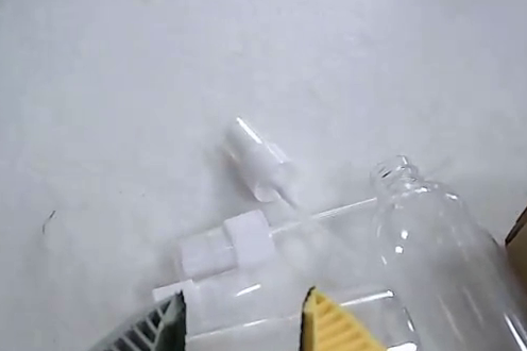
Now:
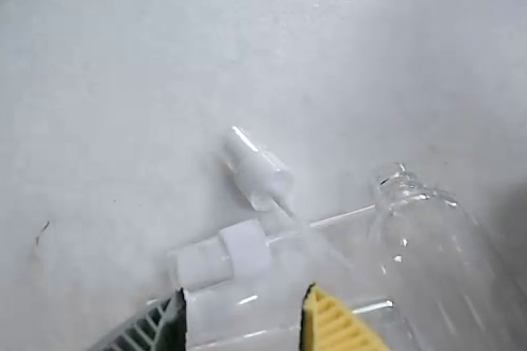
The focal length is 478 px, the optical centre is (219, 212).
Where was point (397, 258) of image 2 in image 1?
[398, 250]
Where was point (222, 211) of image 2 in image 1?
[226, 200]
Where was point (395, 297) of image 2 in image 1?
[396, 287]
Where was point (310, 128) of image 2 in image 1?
[314, 120]
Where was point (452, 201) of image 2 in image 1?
[452, 194]
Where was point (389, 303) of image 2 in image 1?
[389, 293]
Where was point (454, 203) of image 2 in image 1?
[454, 196]
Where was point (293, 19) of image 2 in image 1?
[297, 10]
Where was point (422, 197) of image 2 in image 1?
[423, 190]
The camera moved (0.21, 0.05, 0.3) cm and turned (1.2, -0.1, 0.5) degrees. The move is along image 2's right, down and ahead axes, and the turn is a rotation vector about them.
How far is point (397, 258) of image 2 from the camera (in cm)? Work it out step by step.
Same point in image 1: (398, 250)
Lens distortion: small
Corrected for the turn = (398, 250) rotated by (-1.2, 0.1, -0.5) degrees = (400, 259)
Shift in x = 400 - 397 = 3 px, too small to triangulate
Depth ≈ 20.8 cm
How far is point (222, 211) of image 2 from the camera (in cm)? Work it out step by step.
Same point in image 1: (226, 200)
Lens distortion: small
Corrected for the turn = (226, 200) rotated by (-1.2, 0.1, -0.5) degrees = (227, 210)
Shift in x = 227 - 222 = 5 px, too small to triangulate
Depth ≈ 23.0 cm
